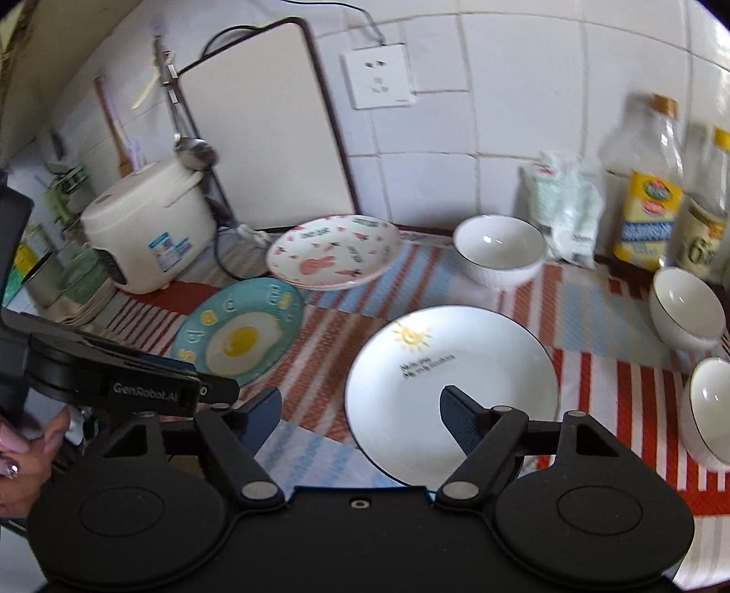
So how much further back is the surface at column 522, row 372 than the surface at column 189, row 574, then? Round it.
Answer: 26 centimetres
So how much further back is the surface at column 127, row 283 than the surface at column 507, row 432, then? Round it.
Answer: 46 centimetres
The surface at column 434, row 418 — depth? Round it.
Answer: 31 centimetres
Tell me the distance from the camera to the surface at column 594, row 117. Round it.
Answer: 29 centimetres
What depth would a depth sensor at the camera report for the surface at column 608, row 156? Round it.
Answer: 31 centimetres
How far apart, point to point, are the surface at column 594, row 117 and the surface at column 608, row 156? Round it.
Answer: 6 centimetres
